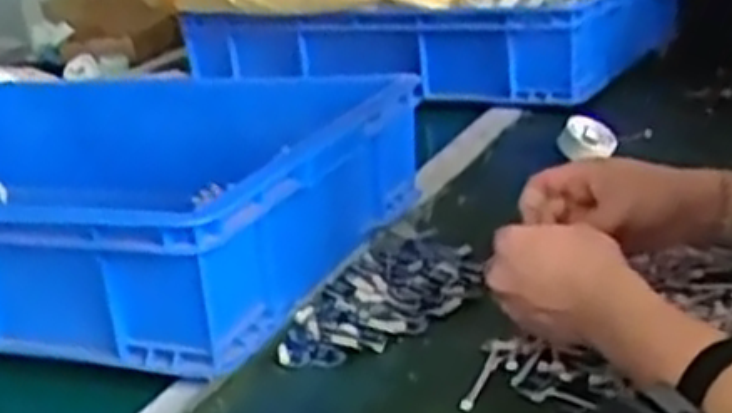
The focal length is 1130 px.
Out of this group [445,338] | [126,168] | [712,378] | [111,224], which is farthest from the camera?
[126,168]

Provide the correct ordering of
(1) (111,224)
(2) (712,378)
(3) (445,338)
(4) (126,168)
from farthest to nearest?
(4) (126,168) > (3) (445,338) > (1) (111,224) > (2) (712,378)

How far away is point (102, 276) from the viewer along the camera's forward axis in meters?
0.750

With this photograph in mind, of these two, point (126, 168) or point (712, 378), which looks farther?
point (126, 168)

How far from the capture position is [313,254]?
0.896m

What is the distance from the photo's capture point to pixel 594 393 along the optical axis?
725 mm

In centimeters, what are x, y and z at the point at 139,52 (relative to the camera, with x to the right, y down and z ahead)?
(-41.1, -27.8, 203.9)

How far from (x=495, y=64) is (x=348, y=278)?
0.571 meters

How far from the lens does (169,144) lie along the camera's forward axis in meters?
1.187

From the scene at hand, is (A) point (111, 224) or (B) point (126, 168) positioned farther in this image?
(B) point (126, 168)

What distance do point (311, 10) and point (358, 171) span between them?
1.966ft

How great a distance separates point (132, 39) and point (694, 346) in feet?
5.081

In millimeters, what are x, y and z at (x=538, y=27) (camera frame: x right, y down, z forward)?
(201, -209, 1362)

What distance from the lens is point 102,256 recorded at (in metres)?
0.741

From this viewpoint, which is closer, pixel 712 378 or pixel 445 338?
pixel 712 378

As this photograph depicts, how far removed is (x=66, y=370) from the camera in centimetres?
79.9

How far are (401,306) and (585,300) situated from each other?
190mm

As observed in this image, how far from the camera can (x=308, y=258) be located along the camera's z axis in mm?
884

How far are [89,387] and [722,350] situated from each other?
16.97 inches

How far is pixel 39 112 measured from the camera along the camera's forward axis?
1.254 metres

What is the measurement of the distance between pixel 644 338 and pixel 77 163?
739 millimetres

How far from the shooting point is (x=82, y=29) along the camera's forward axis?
2114 millimetres

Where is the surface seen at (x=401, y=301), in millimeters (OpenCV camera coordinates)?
(27, 73, 857)
